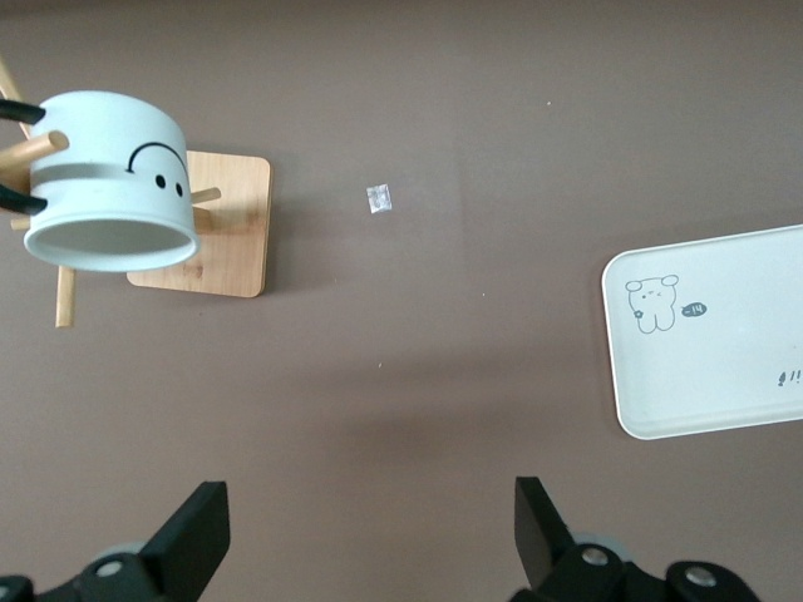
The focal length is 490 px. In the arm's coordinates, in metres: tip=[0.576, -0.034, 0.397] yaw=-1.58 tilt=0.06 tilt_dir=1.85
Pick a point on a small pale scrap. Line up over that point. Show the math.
Small pale scrap: at (378, 193)
Spot straight below the gripper: (415, 324)
Error right in the image ≈ -0.040 m
Error up in the image ≈ 0.150 m
Image right, in the arm's axes = (cos(yaw), sin(yaw)) = (cos(-1.58), sin(-1.58)) = (-0.009, -1.000)
Image up, in the arm's axes = (-sin(yaw), cos(yaw)) = (1.000, -0.009)
Move = error right × image right + error up × image up = -0.040 × (-0.009, -1.000) + 0.150 × (1.000, -0.009) = (0.150, 0.039) m
Goal = tip + move = (0.576, -0.034) + (0.150, 0.039) = (0.726, 0.005) m
Length of the move = √(0.150² + 0.039²) = 0.155 m
Lined up to begin with (within 0.02 m)? 0.155 ≥ 0.02, so no
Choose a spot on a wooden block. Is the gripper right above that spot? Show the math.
Wooden block: at (230, 264)
Spot straight below the gripper: (415, 324)
Error right in the image ≈ -0.211 m
Error up in the image ≈ 0.073 m
Image right, in the arm's axes = (cos(yaw), sin(yaw)) = (cos(-1.58), sin(-1.58)) = (-0.009, -1.000)
Image up, in the arm's axes = (-sin(yaw), cos(yaw)) = (1.000, -0.009)
Move = error right × image right + error up × image up = -0.211 × (-0.009, -1.000) + 0.073 × (1.000, -0.009) = (0.075, 0.210) m
Goal = tip + move = (0.576, -0.034) + (0.075, 0.210) = (0.651, 0.176) m
Length of the move = √(0.075² + 0.210²) = 0.223 m
Lined up (within 0.02 m)? 0.223 ≥ 0.02, so no
